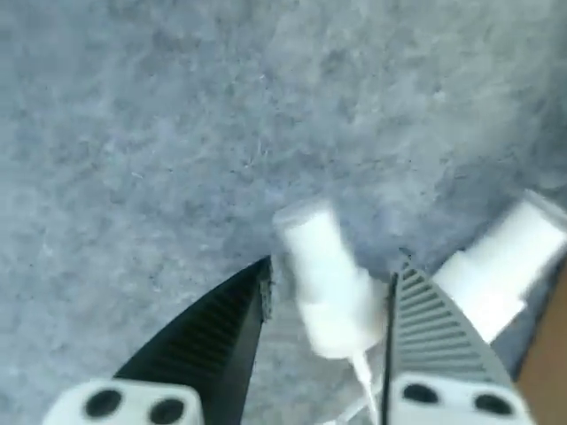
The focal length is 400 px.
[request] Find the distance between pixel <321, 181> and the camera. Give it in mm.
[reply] Around 115 mm
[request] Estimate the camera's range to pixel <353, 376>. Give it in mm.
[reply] Around 135 mm
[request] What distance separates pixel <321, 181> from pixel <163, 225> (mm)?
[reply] Around 49 mm
